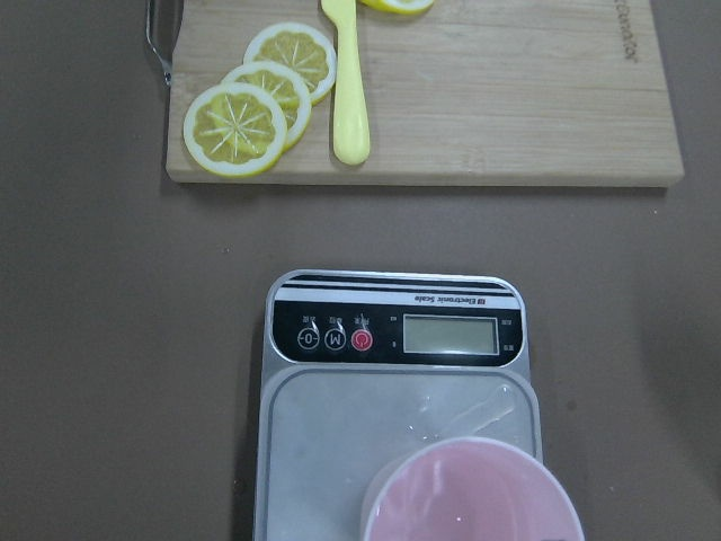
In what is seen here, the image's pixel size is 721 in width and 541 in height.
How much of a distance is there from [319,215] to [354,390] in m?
0.114

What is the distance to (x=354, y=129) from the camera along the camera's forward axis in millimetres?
311

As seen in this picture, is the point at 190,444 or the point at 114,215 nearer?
the point at 190,444

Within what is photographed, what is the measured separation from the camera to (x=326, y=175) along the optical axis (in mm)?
315

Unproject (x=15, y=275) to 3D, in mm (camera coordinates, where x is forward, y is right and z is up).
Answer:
(292, -194, -1)

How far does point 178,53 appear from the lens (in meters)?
0.320

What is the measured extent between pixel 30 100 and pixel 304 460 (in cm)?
27.1

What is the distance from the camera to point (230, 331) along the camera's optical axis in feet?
0.978

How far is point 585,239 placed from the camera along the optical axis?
13.41 inches

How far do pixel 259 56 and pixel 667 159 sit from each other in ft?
0.890

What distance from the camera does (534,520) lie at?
213 millimetres

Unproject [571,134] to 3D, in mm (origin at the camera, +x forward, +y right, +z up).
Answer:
(340, 137, 90)

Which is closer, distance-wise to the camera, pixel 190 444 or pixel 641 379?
pixel 190 444

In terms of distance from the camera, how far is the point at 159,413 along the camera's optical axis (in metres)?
0.283

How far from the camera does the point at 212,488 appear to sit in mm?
277

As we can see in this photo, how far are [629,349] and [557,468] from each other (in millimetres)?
87

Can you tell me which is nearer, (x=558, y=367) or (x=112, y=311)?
(x=112, y=311)

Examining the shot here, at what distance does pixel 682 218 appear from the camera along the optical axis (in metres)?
0.353

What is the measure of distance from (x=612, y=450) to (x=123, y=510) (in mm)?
274

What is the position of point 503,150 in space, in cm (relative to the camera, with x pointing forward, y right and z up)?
(33.1, 9.0, 7.8)

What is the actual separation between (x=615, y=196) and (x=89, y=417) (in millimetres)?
348
